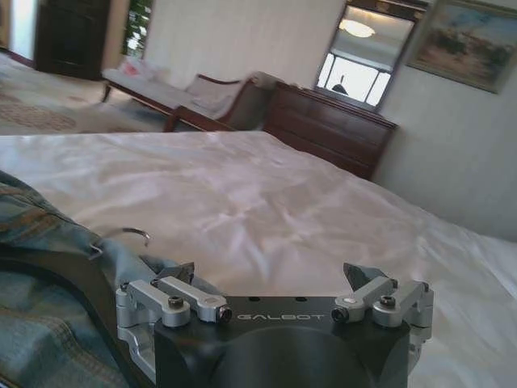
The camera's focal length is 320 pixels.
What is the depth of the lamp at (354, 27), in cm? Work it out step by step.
Actual size: about 33.1 cm
Edges: (340, 23), (373, 34)
Size in pixels = sqrt((373 - 340)^2 + (34 - 23)^2) = 35 px
Distance from the camera = focal length * actual size / size in pixels = 320 * 33.1 / 35 = 302.6 cm
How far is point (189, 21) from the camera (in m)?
3.729
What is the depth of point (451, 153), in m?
2.872
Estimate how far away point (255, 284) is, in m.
0.473
